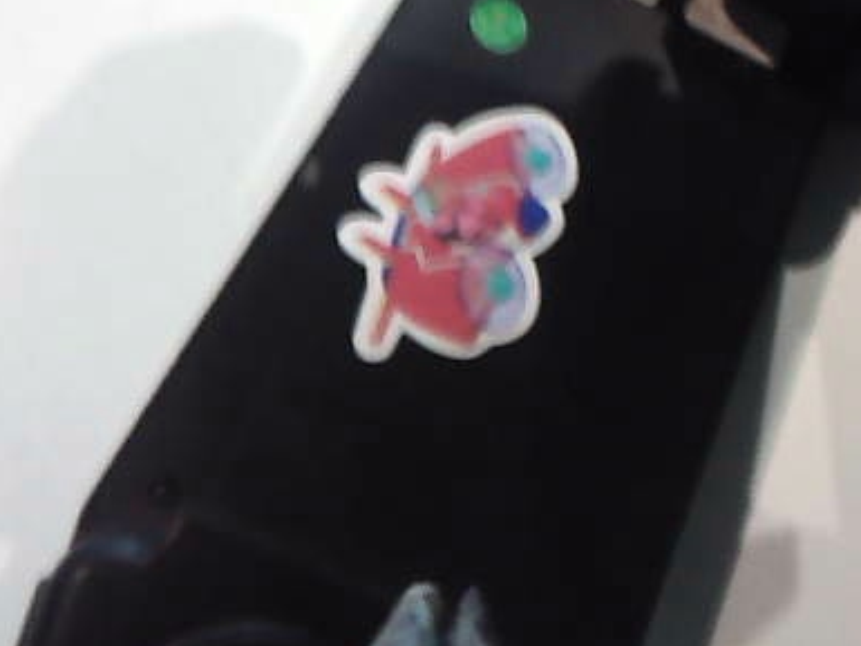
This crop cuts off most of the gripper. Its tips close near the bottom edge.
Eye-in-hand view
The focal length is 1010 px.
Give me the range from the camera to the red-white sticker @ (461, 222). Answer in a sentence. The depth is 16.3 cm.
